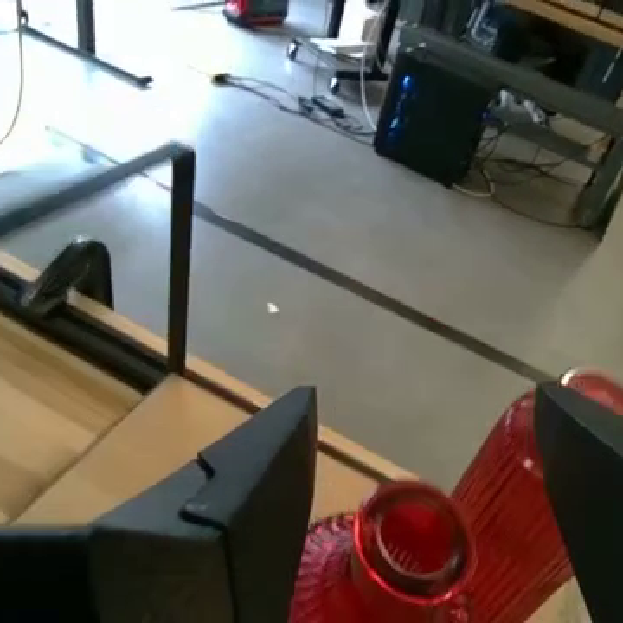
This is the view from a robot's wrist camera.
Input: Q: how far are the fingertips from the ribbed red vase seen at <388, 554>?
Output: My estimate: 3 cm.
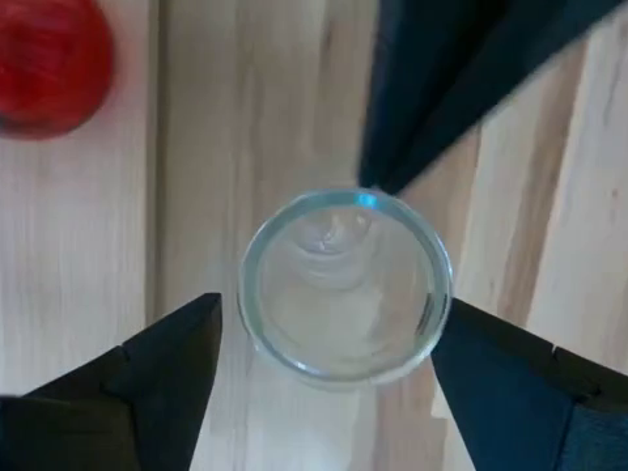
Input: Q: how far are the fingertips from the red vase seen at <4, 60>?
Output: My estimate: 12 cm.
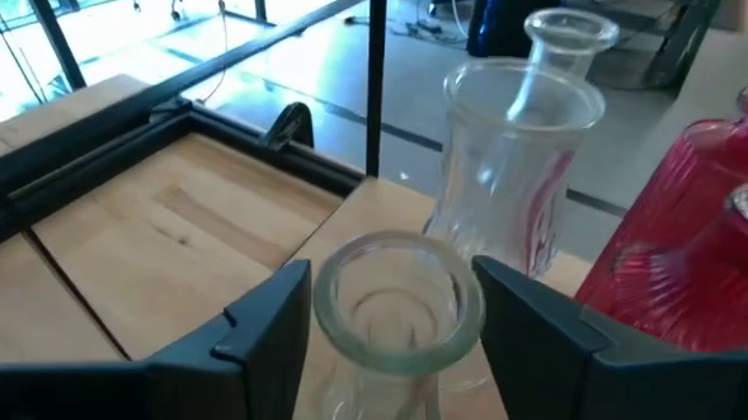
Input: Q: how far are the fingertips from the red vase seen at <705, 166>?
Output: My estimate: 13 cm.
